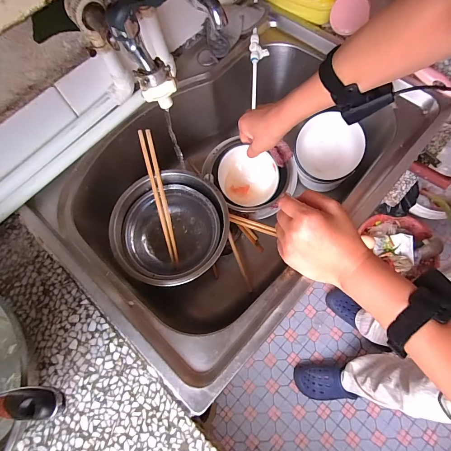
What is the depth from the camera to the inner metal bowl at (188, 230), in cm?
50.9
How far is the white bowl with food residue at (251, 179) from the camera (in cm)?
60.1
